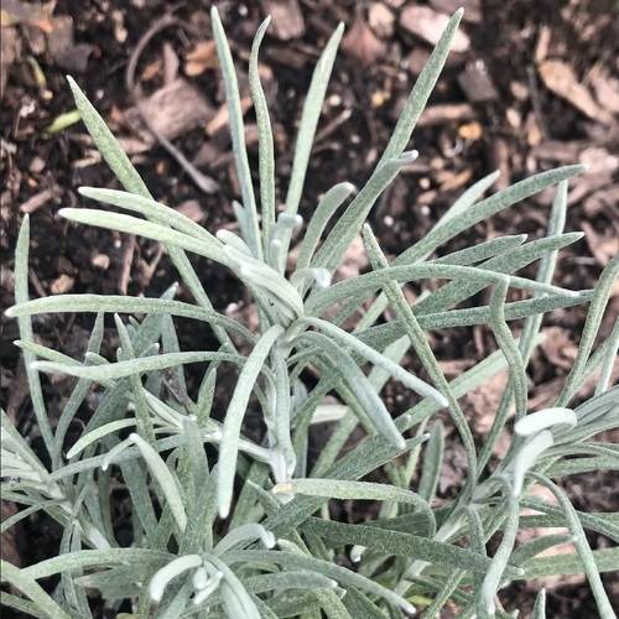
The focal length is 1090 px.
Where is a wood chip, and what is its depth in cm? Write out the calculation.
Location: (167, 114)
Edges: (119, 141), (202, 95)
Apparent span = √((202 − 119)² + (141 − 95)²) = 95 px
Real span ≈ 3.0 cm
Distance = focal length × real span / apparent span = 1090 × 3.0 / 95 = 34.4 cm
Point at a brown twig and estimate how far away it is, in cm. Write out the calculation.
Location: (145, 119)
Edges: (145, 32), (199, 188)
Apparent span = √((199 − 145)² + (188 − 32)²) = 165 px
Real span ≈ 5.1 cm
Distance = focal length × real span / apparent span = 1090 × 5.1 / 165 = 33.7 cm
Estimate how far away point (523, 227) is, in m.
0.348
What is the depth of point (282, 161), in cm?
34.3
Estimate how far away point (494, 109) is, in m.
0.358
